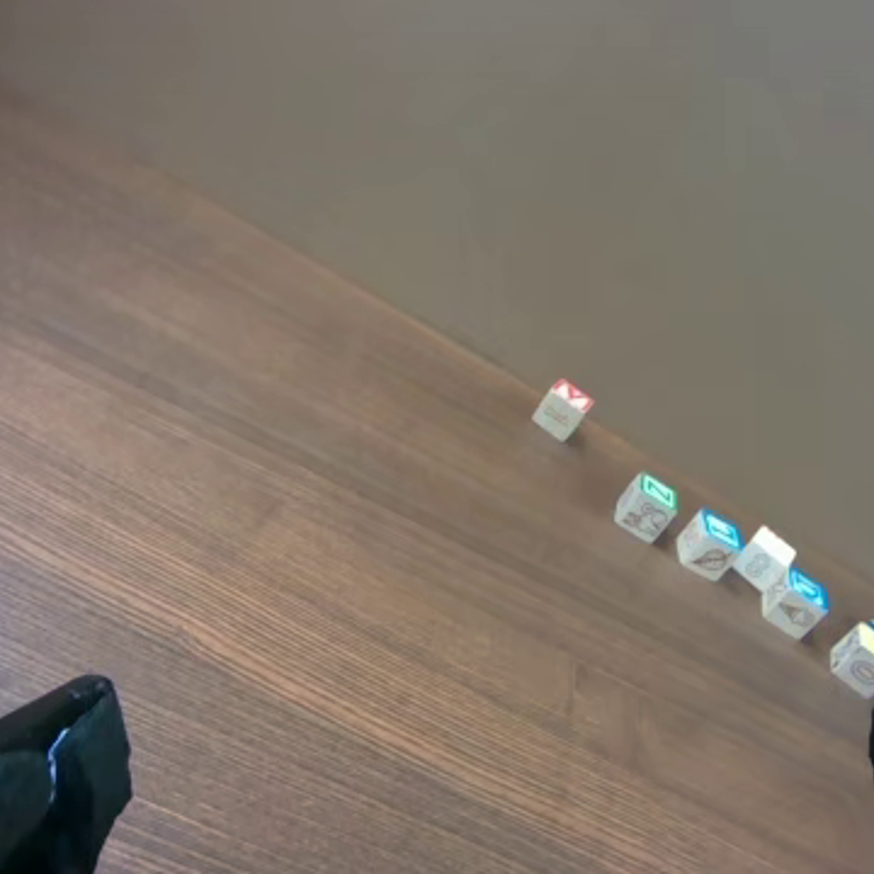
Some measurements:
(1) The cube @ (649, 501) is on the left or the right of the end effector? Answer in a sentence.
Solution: In this image, the cube @ (649, 501) sits on the gripper's right.
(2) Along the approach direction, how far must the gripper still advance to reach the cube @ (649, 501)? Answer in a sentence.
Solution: Looking down the gripper's axis, the fingertips are behind the cube @ (649, 501) by 37.4 centimetres.
